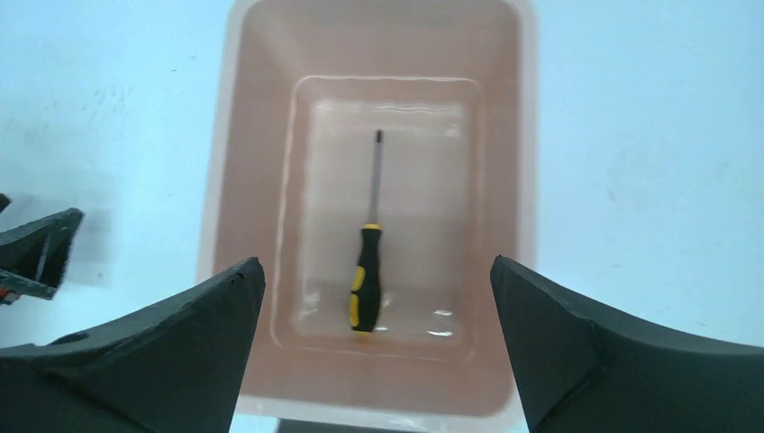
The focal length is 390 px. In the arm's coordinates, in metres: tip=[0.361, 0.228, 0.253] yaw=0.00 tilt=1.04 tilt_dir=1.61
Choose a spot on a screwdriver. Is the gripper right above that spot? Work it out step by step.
Screwdriver: pixel (367, 288)
Going straight down, the gripper lands at: (400, 275)
Offset right in the image ≈ -0.033 m
Offset up in the image ≈ -0.012 m
Image right, in the arm's axes = (cos(yaw), sin(yaw)) = (cos(0.00), sin(0.00)) = (1.000, 0.000)
Image up, in the arm's axes = (-sin(yaw), cos(yaw)) = (0.000, 1.000)
Move = offset right × image right + offset up × image up = -0.033 × (1.000, 0.000) + (-0.012) × (0.000, 1.000) = (-0.033, -0.012) m
Goal = tip + move = (0.361, 0.228) + (-0.033, -0.012) = (0.328, 0.216) m
Length of the move = √((-0.033)² + (-0.012)²) = 0.035 m
Lined up (within 0.02 m)? 0.035 ≥ 0.02, so no
